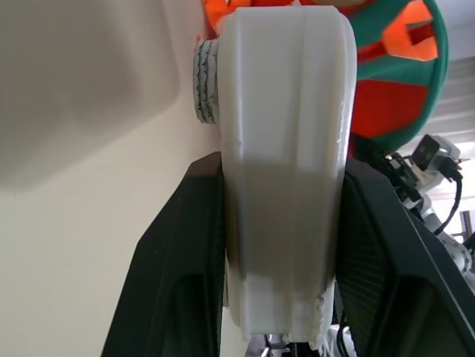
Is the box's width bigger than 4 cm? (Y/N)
N
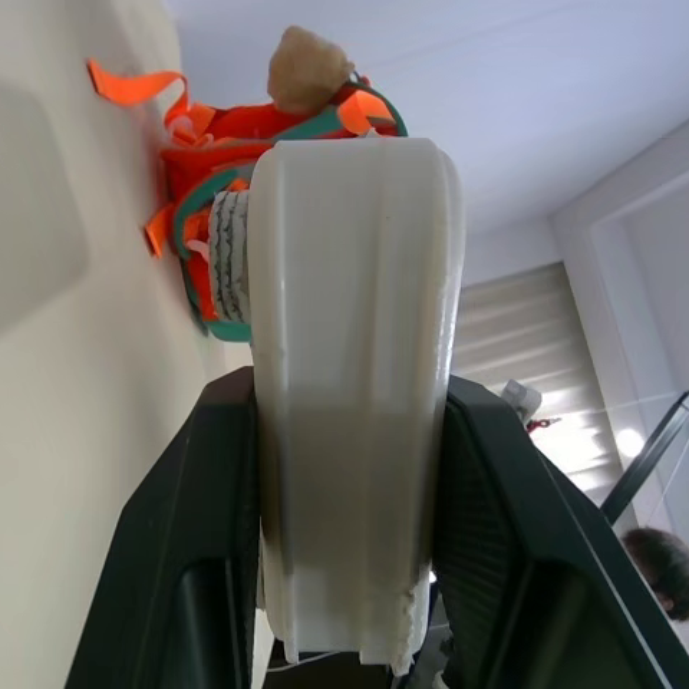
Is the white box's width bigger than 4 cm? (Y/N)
N
